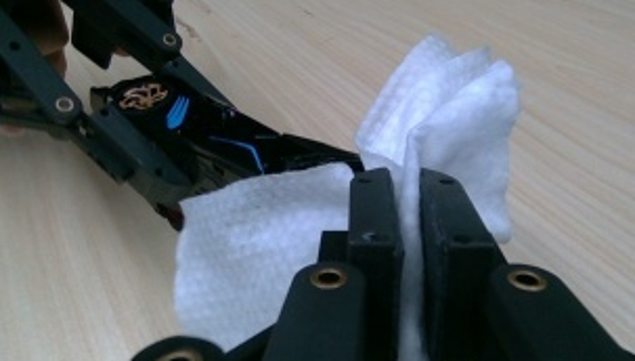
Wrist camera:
pixel <130, 261> depth estimate = 198 mm.
pixel <110, 219> → the white wipe at <258, 236> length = 132 mm.
estimated 3D distance, pixel <554, 160> to pixel <74, 192> = 236 mm.
the white wipe at <258, 236> distance to camera = 112 mm.
